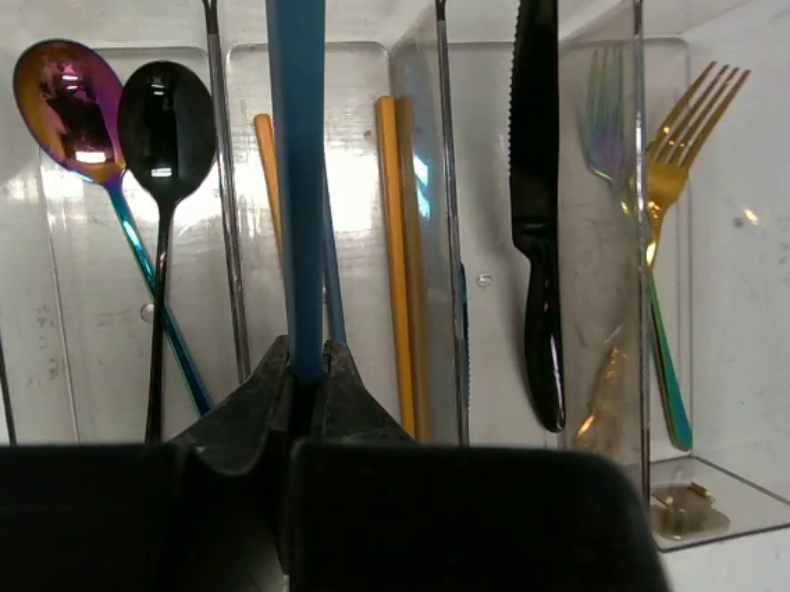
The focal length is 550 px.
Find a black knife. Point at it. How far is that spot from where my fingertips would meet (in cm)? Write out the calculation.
Where the fingertips would meet: pixel (314, 353), depth ≈ 14.9 cm
Black knife: pixel (534, 64), depth ≈ 20.2 cm
Forward = object depth − fingertip depth = 20.2 − 14.9 = 5.3 cm
Right of the fingertips ≈ 8.0 cm
Down from the fingertips ≈ -10.1 cm
Distance = √(forward² + right² + down²) = √(5.3² + 8.0² + (-10.1)²) = 13.9 cm
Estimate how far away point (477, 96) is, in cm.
25.5
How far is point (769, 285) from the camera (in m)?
0.29
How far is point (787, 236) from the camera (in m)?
0.29
